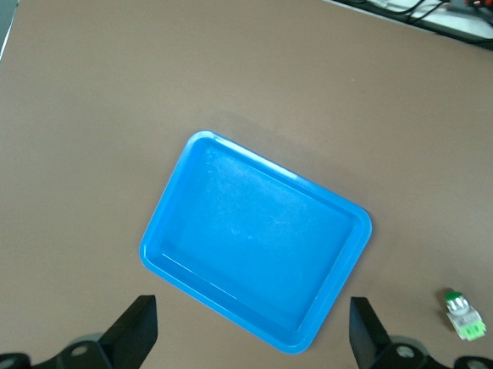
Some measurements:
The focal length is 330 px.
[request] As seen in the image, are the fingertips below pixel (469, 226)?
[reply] yes
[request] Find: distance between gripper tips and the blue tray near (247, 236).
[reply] about 39.9 cm
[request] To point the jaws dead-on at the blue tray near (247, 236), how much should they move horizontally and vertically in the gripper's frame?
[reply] 3.5 cm to the left / 4.9 cm down
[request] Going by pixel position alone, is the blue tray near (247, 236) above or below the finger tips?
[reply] above
